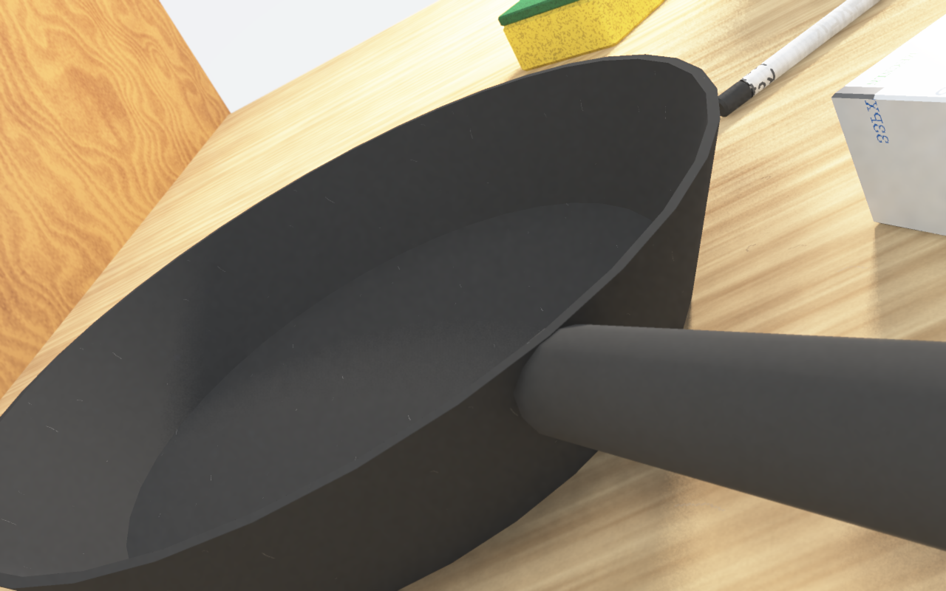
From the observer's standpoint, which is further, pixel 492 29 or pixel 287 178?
pixel 492 29

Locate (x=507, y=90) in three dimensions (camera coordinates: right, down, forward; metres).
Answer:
(0.013, -0.077, 0.347)

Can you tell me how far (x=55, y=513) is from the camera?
0.879 ft

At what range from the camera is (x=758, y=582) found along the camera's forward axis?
15.8 centimetres

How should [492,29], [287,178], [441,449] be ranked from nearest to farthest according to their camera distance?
[441,449] → [287,178] → [492,29]

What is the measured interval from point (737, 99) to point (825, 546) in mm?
216

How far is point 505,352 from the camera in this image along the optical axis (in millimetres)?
261

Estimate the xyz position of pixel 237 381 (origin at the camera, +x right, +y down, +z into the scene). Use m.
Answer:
(-0.086, 0.032, 0.340)

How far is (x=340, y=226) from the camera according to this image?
376mm

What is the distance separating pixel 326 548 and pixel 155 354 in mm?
189

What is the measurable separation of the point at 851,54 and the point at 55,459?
304 millimetres

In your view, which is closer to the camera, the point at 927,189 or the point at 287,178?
the point at 927,189

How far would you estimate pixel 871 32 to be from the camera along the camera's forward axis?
1.120 ft

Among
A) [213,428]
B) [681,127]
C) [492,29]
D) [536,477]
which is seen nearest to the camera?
[536,477]

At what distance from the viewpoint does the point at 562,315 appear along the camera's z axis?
0.565 ft

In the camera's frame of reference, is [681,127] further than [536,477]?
Yes

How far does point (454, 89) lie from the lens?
0.602 metres

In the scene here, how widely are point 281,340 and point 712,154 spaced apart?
0.195 meters

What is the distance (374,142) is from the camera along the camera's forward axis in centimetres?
37.5

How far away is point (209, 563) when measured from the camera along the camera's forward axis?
0.565 ft

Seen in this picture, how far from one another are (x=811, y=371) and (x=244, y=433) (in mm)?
226

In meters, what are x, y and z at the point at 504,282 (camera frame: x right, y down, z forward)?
(0.010, -0.004, 0.301)
